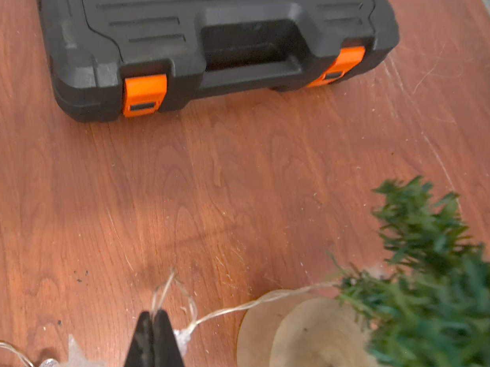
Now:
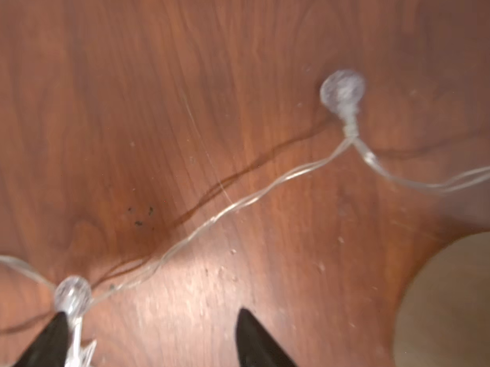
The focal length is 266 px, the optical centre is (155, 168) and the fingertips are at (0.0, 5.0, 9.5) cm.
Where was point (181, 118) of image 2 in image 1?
[106, 221]
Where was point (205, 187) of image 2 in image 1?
[118, 260]
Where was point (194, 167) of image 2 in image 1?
[112, 249]
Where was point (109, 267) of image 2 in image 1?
[58, 308]
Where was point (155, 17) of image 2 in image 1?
[96, 174]
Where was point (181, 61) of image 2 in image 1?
[108, 194]
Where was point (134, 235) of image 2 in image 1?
[76, 288]
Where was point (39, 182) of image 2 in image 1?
[25, 255]
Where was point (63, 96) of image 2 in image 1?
[46, 209]
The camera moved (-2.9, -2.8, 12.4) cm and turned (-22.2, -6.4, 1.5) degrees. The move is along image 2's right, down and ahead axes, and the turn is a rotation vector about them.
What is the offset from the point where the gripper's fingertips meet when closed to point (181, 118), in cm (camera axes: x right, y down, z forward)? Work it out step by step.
In image 1: (106, 221)
Lens distortion: small
With the camera's turn undone = (106, 221) rotated by (22.2, 6.4, -1.5) degrees = (137, 117)
Disparity in x = 137 − 181 = -44 px
Pixels from centre = 137 − 155 = -18 px
Depth = (focal length × move right − pixels from centre × move ahead) ÷ disparity = (266 × (-2.9) − (-18) × 12.4) ÷ (-44) = (-771.4 − (-223.2)) ÷ (-44) = -548.2 ÷ (-44) = 12.5 cm
Right of the camera ≈ 1.2 cm
Down from the camera ≈ -2.2 cm
From the fingertips = (right, down, depth) − fingertips = (1.2, -2.2, 12.5) − (0.0, 5.0, 9.5) = (1.2, -7.2, 3.0) cm
Is that point where the fingertips would close? no
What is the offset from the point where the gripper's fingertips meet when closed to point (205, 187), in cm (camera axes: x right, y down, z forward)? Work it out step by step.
In image 1: (118, 260)
Lens distortion: small
With the camera's turn undone = (118, 260) rotated by (22.2, 6.4, -1.5) degrees = (150, 154)
Disparity in x = 150 − 205 = -55 px
Pixels from centre = 150 − 155 = -5 px
Depth = (focal length × move right − pixels from centre × move ahead) ÷ disparity = (266 × (-2.9) − (-5) × 12.4) ÷ (-55) = (-771.4 − (-62)) ÷ (-55) = -709.4 ÷ (-55) = 12.9 cm
Right of the camera = (x − centre x) × depth ÷ focal length = (205 − 155) × 12.9 ÷ 266 = 2.4 cm
Down from the camera = (y − centre y) × depth ÷ focal length = (187 − 168) × 12.9 ÷ 266 = 0.9 cm
From the fingertips = (right, down, depth) − fingertips = (2.4, 0.9, 12.9) − (0.0, 5.0, 9.5) = (2.4, -4.1, 3.4) cm
Is that point where the fingertips would close? no
